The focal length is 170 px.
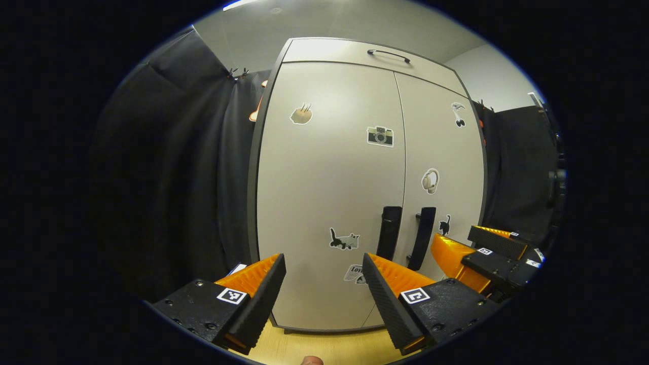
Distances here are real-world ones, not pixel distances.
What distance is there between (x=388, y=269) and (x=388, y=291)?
0.033 metres

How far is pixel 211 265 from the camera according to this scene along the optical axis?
20.65 inches

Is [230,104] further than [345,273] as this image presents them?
Yes

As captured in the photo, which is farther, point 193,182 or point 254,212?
point 193,182

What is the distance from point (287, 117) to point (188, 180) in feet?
1.797

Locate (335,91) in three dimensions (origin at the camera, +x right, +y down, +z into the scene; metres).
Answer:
(0.012, -0.184, 0.253)

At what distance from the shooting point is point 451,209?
0.249 m

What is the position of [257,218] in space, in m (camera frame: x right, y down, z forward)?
(-0.117, 0.070, 0.243)

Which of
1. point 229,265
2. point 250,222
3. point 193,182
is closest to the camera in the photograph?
point 250,222

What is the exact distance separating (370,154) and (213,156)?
2.327 ft

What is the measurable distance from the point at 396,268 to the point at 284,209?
0.191 meters

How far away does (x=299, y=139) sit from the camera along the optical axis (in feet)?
0.816

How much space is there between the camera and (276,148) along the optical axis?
0.807ft

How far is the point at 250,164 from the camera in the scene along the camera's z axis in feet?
0.780

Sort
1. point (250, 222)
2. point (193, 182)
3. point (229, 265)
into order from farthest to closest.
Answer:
point (229, 265)
point (193, 182)
point (250, 222)

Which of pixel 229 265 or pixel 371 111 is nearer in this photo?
pixel 371 111

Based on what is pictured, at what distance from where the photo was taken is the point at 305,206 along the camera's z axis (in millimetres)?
249

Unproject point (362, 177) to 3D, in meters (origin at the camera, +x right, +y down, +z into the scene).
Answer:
(0.054, -0.006, 0.253)

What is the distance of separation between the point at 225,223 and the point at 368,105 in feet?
2.611

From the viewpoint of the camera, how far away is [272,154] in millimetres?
245

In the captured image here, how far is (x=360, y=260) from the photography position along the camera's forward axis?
0.254 m

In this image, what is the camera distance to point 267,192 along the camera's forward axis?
24.4 cm

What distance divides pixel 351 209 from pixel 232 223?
2.162 feet
